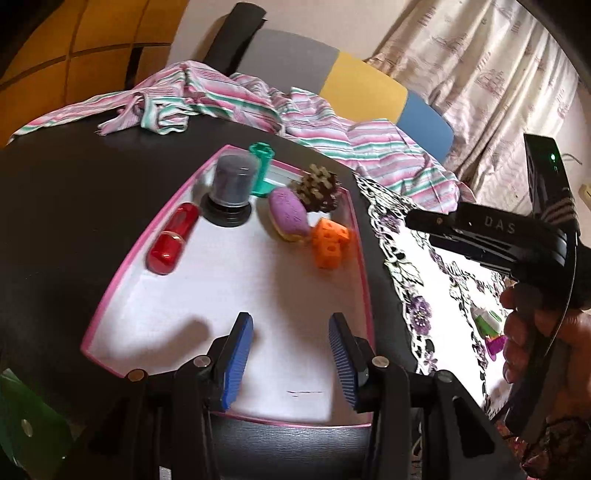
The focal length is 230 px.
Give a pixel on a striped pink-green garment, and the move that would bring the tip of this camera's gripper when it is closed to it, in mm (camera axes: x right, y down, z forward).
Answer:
(207, 100), offset (-182, -381, 256)

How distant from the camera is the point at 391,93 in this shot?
0.776 m

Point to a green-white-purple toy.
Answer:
(491, 329)

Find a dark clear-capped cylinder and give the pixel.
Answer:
(231, 188)

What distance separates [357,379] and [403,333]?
19.2 cm

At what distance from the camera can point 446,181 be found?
65.4 centimetres

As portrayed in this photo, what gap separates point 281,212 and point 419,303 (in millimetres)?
219

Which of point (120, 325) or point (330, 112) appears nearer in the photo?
point (120, 325)

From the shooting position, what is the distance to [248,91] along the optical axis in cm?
48.0

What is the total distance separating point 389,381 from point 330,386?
4.39 inches

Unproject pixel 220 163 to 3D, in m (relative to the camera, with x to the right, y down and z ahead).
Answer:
(-0.064, -0.087, 0.188)

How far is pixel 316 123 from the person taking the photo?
635 mm

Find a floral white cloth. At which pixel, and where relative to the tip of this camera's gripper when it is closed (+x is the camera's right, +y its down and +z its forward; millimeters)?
(436,281), offset (250, 5, 199)

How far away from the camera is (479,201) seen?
110.4cm

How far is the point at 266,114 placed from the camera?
503mm

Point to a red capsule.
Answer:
(172, 240)

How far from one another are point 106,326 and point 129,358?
0.027 meters

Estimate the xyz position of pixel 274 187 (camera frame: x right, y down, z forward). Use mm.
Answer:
(-21, -96, 297)

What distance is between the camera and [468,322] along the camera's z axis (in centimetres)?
30.0

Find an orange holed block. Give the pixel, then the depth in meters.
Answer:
(330, 245), 0.235 meters

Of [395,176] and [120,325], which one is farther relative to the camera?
[395,176]

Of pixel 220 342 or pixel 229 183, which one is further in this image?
pixel 229 183

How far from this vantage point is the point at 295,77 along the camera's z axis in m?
0.742
